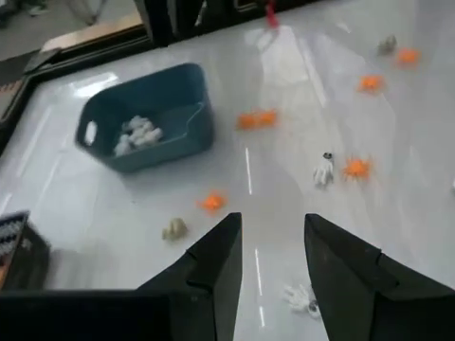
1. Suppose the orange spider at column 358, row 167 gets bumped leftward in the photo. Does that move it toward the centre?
Yes.
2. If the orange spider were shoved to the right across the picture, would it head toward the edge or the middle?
The edge.
